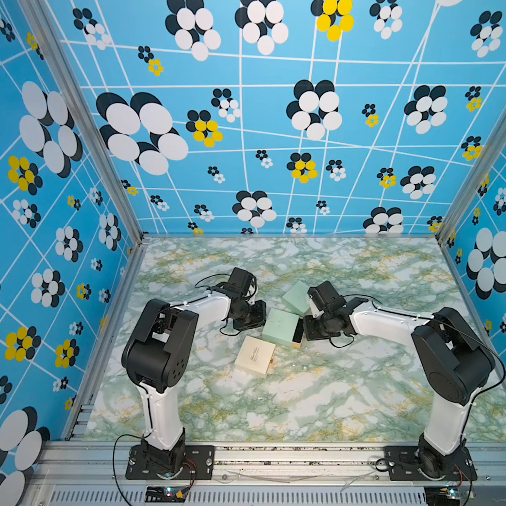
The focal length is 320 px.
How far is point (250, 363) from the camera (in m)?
0.877
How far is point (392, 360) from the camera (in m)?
0.913
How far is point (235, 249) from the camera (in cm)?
118.8
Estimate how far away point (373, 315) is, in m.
0.646
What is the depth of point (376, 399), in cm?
84.8
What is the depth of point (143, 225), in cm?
123.8
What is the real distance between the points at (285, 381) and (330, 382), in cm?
12.4
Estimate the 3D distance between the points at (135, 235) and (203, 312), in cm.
75.9
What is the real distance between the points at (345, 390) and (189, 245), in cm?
73.9
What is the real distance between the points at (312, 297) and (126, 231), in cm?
79.1
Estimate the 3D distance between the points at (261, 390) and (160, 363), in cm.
42.7
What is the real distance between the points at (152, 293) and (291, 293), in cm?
46.6
